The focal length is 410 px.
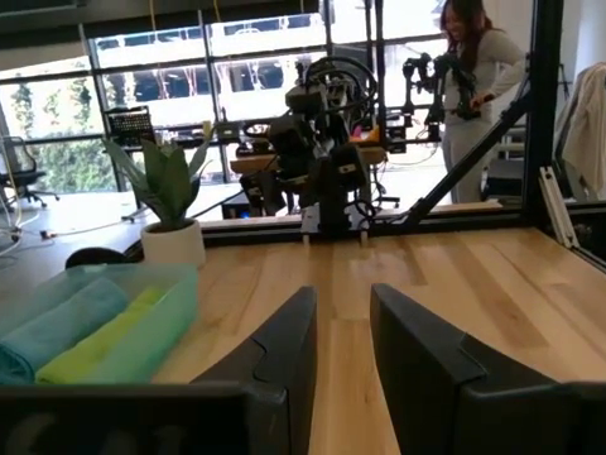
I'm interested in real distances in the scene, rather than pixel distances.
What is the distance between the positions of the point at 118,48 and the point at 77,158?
1.15 meters

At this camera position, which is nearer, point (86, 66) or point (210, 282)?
point (210, 282)

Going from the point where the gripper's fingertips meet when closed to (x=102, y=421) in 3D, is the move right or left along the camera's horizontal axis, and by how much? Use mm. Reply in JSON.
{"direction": "left", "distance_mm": 28}

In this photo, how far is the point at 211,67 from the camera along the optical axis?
3800 mm

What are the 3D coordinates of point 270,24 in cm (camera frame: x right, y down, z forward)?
(-29.1, -182.8, 369.1)

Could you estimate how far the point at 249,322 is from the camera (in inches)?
19.93

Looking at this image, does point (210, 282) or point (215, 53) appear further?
point (215, 53)

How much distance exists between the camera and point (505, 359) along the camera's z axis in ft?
0.21

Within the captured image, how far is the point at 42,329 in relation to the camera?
0.44 meters

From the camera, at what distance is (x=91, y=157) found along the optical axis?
409.3 centimetres

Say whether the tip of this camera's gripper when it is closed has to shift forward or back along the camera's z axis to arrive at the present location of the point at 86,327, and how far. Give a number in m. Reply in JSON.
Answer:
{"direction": "forward", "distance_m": 0.361}

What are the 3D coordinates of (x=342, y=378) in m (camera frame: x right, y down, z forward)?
(0.038, 0.144, 0.389)

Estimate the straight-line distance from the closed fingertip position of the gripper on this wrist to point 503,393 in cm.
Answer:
6.4

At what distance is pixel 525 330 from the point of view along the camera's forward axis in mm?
435

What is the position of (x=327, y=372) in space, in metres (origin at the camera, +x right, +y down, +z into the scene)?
(0.024, 0.142, 0.399)

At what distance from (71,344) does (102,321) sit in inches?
1.92

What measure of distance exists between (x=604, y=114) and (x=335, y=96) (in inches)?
97.49

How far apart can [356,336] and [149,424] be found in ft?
1.43

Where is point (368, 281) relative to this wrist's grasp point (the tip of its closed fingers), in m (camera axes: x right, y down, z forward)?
(0.083, 0.057, 0.479)

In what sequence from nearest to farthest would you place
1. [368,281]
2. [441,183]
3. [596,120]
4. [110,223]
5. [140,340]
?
[140,340] → [368,281] → [441,183] → [596,120] → [110,223]

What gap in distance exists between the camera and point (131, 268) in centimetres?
54.4

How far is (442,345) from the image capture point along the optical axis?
7.0cm

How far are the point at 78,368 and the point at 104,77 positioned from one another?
4.23 meters

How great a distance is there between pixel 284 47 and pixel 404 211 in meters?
3.37

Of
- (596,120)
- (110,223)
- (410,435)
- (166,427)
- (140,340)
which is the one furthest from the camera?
(110,223)

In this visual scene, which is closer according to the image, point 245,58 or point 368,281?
point 368,281

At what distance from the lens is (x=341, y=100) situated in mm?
700
